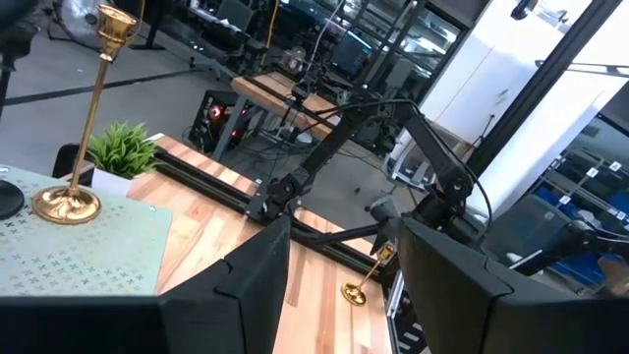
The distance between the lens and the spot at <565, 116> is 335.8 cm.
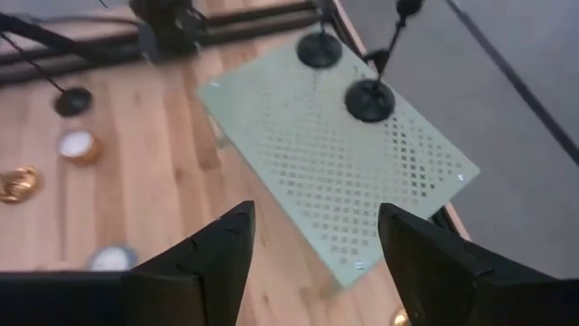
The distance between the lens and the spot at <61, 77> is 60.0 cm.
